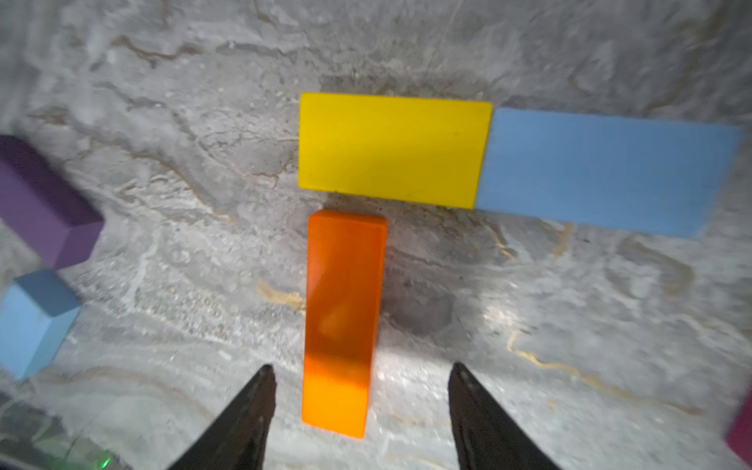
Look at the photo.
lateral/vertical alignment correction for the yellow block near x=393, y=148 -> right by 9 mm, up by 72 mm
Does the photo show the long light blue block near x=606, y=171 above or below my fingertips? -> above
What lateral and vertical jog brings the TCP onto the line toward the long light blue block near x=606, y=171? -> right by 69 mm, up by 68 mm
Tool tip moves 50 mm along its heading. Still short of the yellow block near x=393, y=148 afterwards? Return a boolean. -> false
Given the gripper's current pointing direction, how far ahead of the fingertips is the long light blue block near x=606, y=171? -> approx. 12 mm
